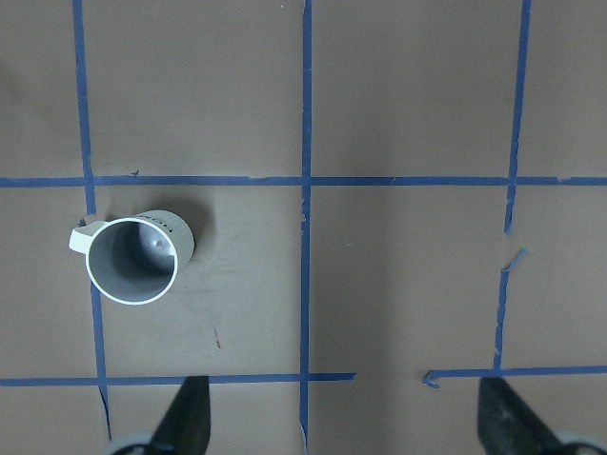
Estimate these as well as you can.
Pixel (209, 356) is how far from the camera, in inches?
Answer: 20.7 inches
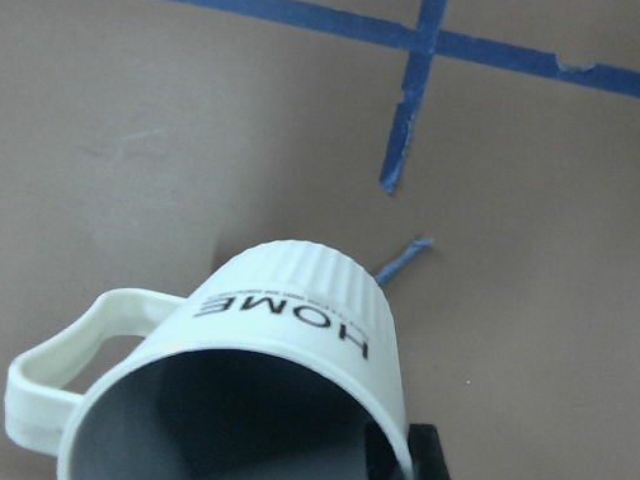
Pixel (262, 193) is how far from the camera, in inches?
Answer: 10.1 inches
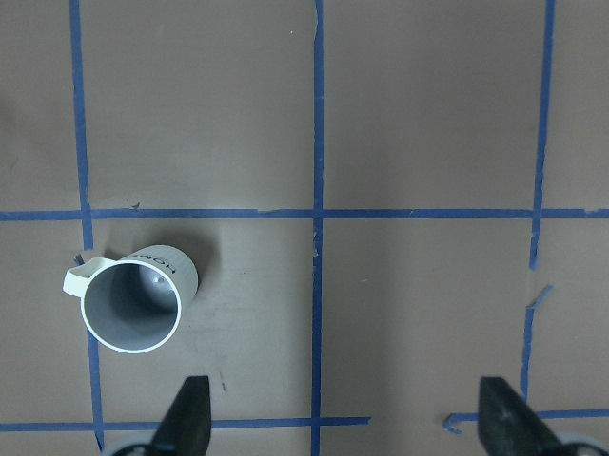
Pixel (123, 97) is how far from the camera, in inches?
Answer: 17.4 inches
